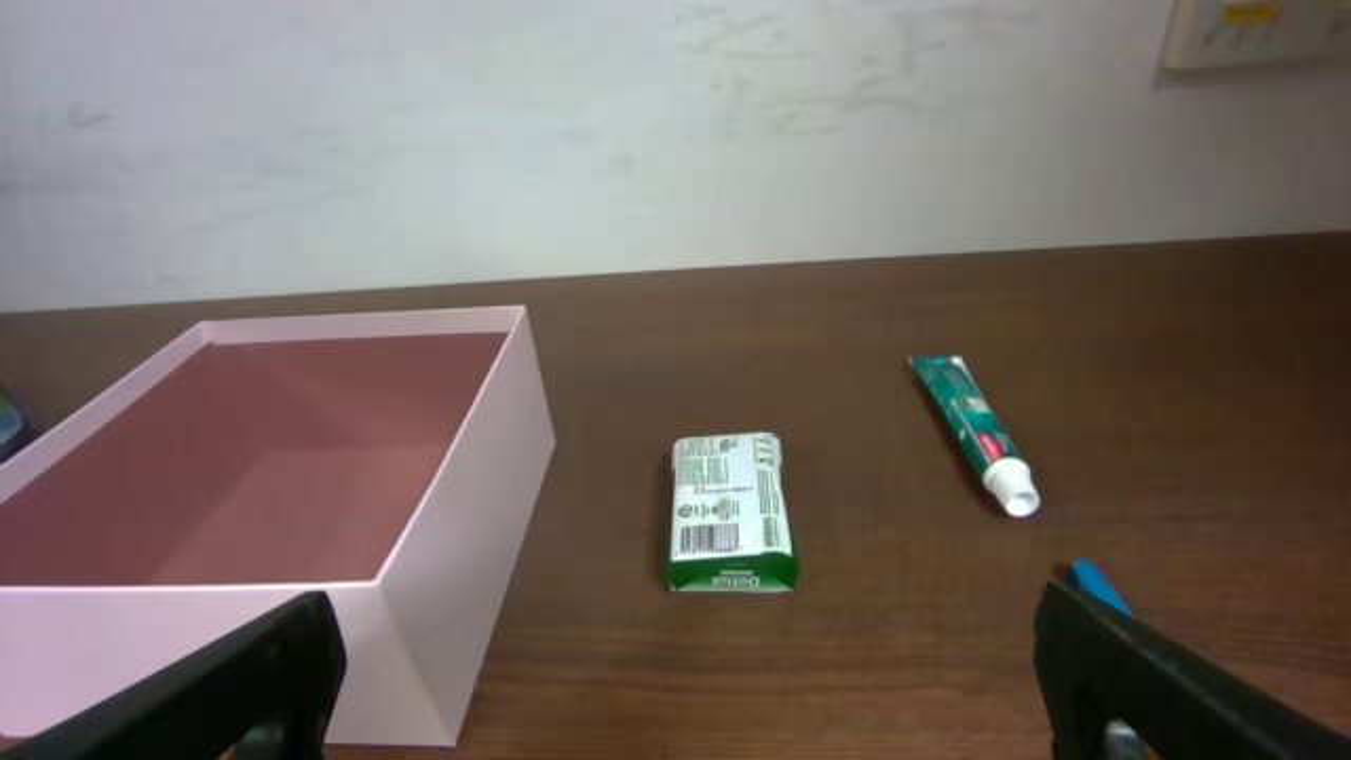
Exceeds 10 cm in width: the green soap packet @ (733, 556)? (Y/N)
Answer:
N
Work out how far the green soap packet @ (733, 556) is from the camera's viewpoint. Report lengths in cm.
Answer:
29.0 cm
